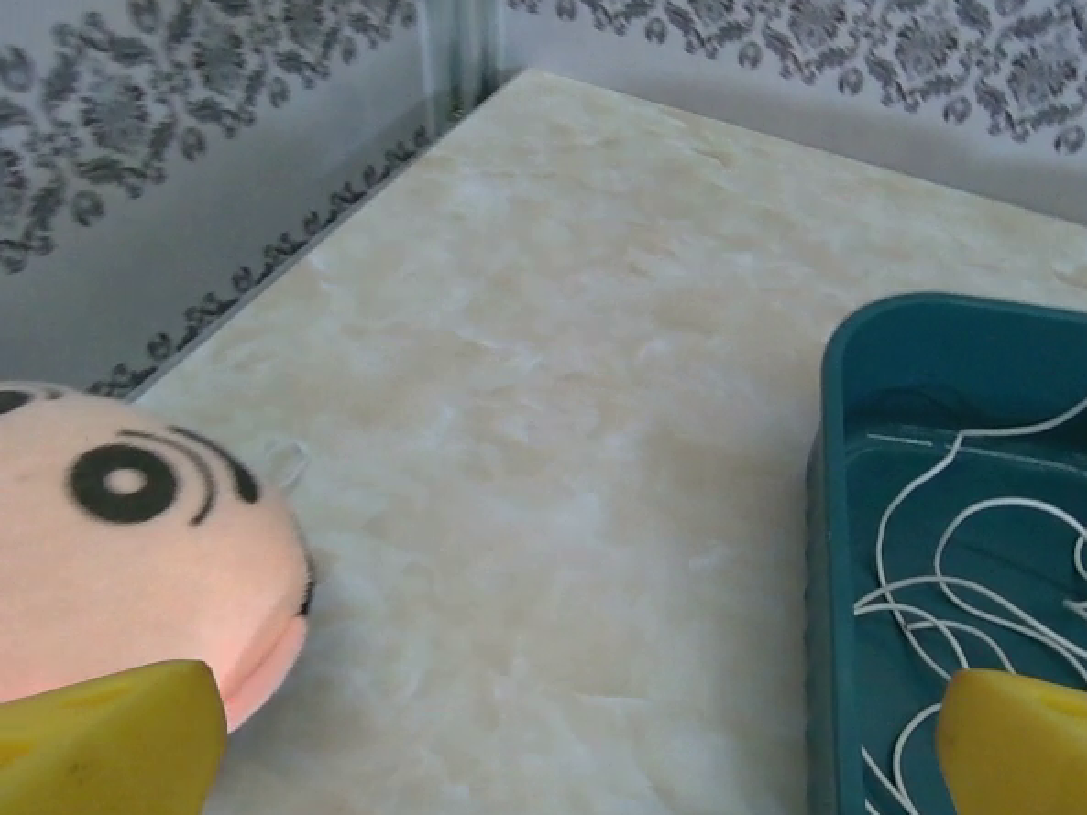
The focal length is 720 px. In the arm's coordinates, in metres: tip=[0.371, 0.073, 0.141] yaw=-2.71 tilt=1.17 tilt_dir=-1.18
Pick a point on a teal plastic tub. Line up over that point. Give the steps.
Teal plastic tub: at (922, 369)
Spot straight below the gripper: below the picture
Offset right in the picture ~ 0.134 m
Offset up in the picture ~ 0.160 m
Picture right, in the arm's axes = (cos(yaw), sin(yaw)) = (cos(-2.71), sin(-2.71)) = (-0.908, -0.418)
Picture up, in the arm's axes = (-sin(yaw), cos(yaw)) = (0.418, -0.908)
Move = offset right * picture right + offset up * picture up = 0.134 * (-0.908, -0.418) + 0.160 * (0.418, -0.908) = (-0.055, -0.201) m
New position = tip + move = (0.371, 0.073) + (-0.055, -0.201) = (0.316, -0.128) m
Distance to move = sqrt((-0.055)**2 + (-0.201)**2) = 0.208 m
Lined up before moving (within 0.02 m)? 0.208 >= 0.02, so no
